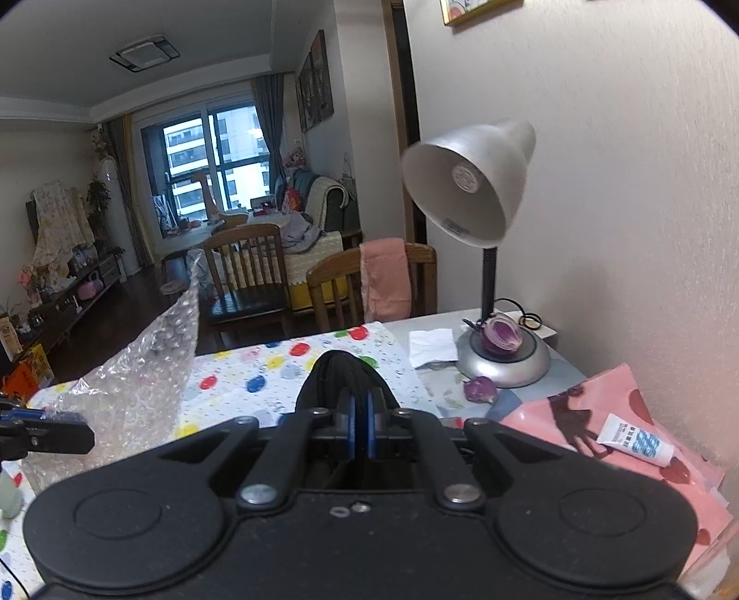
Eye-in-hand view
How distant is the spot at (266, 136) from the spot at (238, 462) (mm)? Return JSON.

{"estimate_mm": 5031}

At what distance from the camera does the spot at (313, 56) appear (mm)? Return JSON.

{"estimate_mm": 2256}

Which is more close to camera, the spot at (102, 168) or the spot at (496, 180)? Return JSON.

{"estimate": "spot at (496, 180)"}

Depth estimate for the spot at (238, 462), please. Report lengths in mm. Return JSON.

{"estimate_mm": 74}

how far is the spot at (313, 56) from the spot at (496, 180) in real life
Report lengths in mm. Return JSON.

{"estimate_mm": 2873}

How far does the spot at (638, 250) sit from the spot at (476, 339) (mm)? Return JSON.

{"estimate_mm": 328}

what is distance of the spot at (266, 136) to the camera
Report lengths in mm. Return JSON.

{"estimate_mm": 4230}

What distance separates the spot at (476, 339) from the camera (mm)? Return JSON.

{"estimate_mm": 596}

